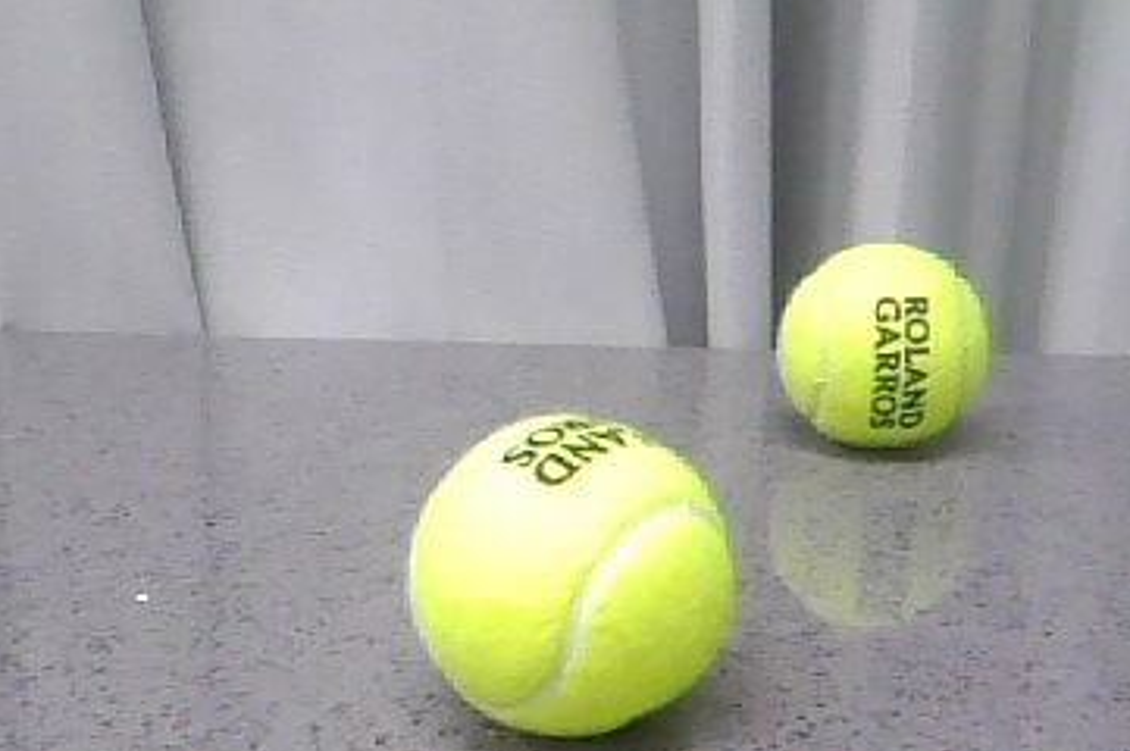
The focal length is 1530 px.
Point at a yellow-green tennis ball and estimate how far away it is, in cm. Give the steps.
Location: (881, 348)
Opposite edges: (777, 345), (987, 345)
Size in pixels = 987 - 777 = 210 px
Physical size ≈ 6.9 cm
Depth = focal length × physical size / size in pixels = 1530 × 6.9 / 210 = 50.3 cm
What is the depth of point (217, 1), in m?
0.622
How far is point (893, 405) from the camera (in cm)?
49.6
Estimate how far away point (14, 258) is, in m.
0.662
